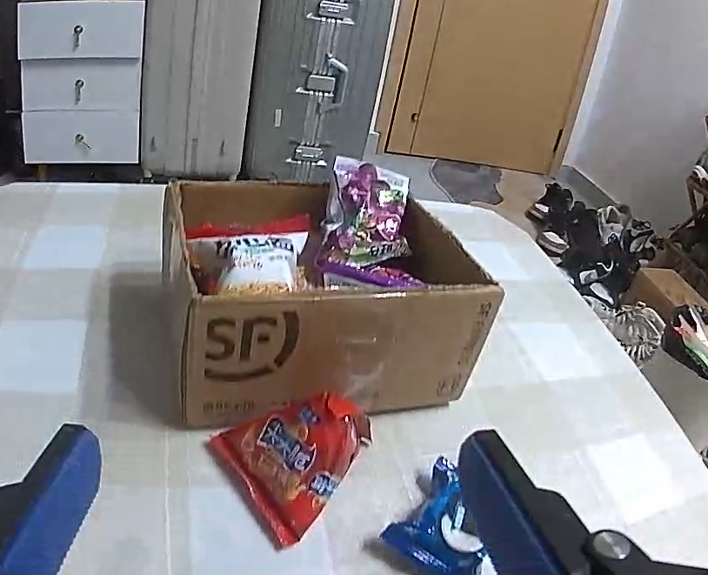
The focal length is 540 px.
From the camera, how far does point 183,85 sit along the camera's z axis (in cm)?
131.5

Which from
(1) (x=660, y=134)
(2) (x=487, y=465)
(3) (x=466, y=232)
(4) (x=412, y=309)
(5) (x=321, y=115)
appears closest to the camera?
(2) (x=487, y=465)

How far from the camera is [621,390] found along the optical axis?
467 millimetres

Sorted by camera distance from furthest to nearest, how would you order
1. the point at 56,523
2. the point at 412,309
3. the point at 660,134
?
1. the point at 660,134
2. the point at 412,309
3. the point at 56,523

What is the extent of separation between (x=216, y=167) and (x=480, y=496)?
4.848ft

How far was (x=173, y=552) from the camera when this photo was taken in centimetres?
25.8

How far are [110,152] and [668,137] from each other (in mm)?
1998

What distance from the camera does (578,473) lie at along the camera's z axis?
14.64 inches

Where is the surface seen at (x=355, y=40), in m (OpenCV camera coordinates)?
(0.018, -0.657, 1.342)

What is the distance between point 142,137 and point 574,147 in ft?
6.288

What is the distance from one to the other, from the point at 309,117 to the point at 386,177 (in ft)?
3.550

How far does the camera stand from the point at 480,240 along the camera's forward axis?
649mm

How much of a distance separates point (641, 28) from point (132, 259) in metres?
2.296

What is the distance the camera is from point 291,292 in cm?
30.4

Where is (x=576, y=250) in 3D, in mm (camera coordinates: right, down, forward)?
(709, -115, 1618)

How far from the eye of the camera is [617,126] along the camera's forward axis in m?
2.100

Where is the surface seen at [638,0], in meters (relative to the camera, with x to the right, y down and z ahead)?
(1.277, -1.216, 1.863)

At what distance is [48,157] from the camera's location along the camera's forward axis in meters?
1.323

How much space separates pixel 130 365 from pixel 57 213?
246mm

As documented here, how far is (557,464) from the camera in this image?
1.235ft

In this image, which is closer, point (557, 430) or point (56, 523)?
point (56, 523)

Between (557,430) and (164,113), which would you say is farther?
(164,113)
